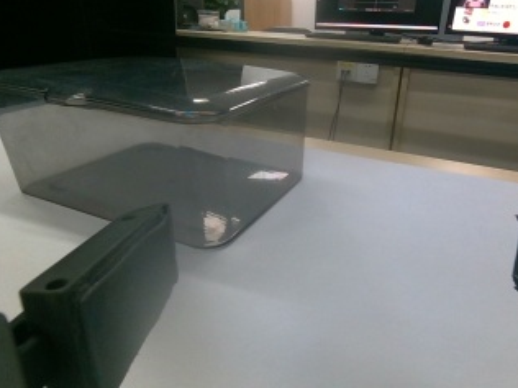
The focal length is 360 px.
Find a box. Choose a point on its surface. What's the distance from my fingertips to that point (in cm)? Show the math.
Where the fingertips would meet: pixel (340, 218), depth ≈ 11.2 cm
Box: pixel (154, 143), depth ≈ 23.5 cm
Ahead = object depth − fingertip depth = 23.5 − 11.2 = 12.3 cm
Right of the fingertips ≈ -11.3 cm
Down from the fingertips ≈ -4.1 cm
Straight-line distance = √(ahead² + right² + down²) = √(12.3² + (-11.3)² + (-4.1)²) = 17.2 cm
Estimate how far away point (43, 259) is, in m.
0.24
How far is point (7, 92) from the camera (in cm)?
27.2
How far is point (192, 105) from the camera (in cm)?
22.2
